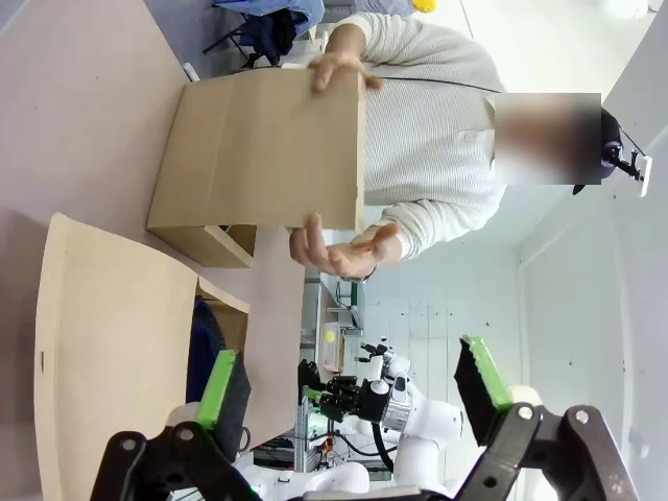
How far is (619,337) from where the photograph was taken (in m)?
2.308

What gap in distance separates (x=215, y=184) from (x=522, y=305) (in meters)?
4.456

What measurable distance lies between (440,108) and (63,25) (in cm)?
72.4

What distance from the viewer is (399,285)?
433.3 centimetres

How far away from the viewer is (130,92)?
0.384 meters

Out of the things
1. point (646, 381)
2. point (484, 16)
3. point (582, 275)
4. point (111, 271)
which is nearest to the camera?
point (111, 271)

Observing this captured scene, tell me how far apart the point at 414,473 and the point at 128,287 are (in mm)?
697

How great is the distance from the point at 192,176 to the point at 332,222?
0.188m

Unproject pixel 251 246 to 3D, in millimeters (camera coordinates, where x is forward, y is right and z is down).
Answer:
(610, -136, -15)

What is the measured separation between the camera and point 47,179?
0.274 meters

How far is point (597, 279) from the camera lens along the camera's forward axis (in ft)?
8.909

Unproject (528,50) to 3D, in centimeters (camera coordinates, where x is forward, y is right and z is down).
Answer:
(239.0, 153.1, -161.4)

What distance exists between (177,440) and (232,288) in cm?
63.8

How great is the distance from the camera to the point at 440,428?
735mm

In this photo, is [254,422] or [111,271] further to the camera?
[254,422]

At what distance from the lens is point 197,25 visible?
177.8cm

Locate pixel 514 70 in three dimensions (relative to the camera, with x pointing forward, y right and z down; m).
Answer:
(2.565, 1.457, -1.500)

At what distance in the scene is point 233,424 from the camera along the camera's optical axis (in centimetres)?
10.8

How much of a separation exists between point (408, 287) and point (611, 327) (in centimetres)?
233.6

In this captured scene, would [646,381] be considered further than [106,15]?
Yes

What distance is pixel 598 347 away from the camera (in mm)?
2575

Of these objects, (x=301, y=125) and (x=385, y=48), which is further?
(x=385, y=48)

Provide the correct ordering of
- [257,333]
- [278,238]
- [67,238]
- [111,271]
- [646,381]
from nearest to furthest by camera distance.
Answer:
[67,238]
[111,271]
[257,333]
[278,238]
[646,381]
